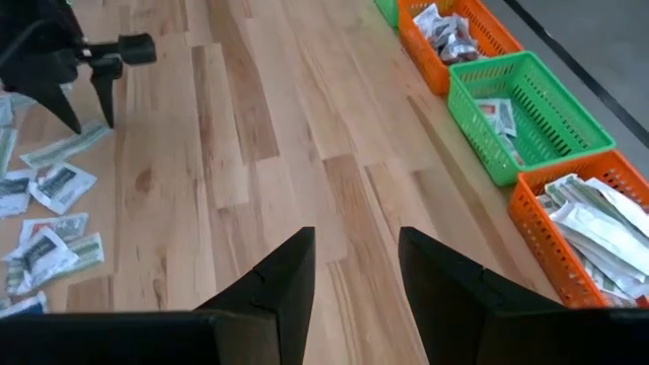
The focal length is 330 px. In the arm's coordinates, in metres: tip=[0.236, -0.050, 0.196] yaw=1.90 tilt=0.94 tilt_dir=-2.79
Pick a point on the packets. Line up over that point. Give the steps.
Packets: pixel (51, 193)
Going straight down, the gripper lands at: (350, 336)
Gap right in the image ~ -0.316 m
Gap up in the image ~ 0.137 m
Image right, in the arm's axes = (cos(yaw), sin(yaw)) = (cos(1.90), sin(1.90)) = (-0.323, 0.946)
Image up, in the arm's axes = (-sin(yaw), cos(yaw)) = (-0.946, -0.323)
Move = gap right * image right + gap up * image up = -0.316 * (-0.323, 0.946) + 0.137 * (-0.946, -0.323) = (-0.028, -0.343) m
Goal = tip + move = (0.236, -0.050) + (-0.028, -0.343) = (0.208, -0.393) m
Distance to move = sqrt((-0.028)**2 + (-0.343)**2) = 0.344 m
Already lined up (within 0.02 m)? 0.344 >= 0.02, so no
